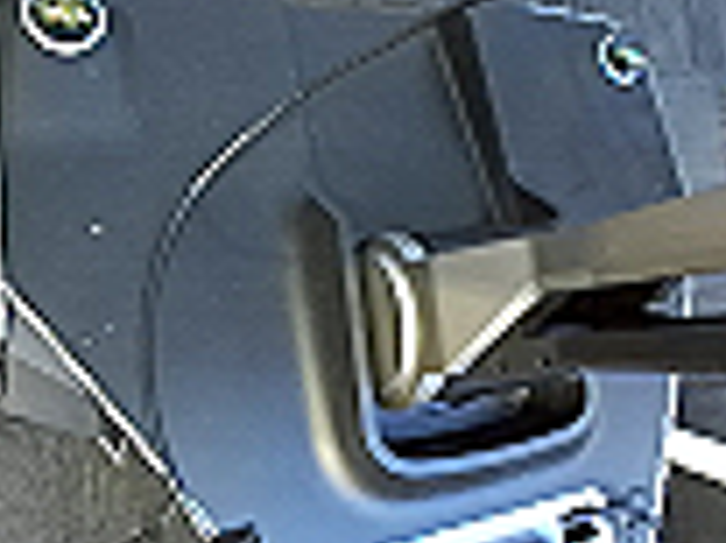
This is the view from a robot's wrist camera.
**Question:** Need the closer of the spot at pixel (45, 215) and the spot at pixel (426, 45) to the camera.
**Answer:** the spot at pixel (45, 215)

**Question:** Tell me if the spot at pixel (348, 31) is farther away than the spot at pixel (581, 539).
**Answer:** yep

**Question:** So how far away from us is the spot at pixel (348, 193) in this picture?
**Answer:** 53.0 centimetres

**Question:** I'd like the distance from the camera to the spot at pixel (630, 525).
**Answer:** 53.4 centimetres

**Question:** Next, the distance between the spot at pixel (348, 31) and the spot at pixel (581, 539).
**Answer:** 48.9 centimetres

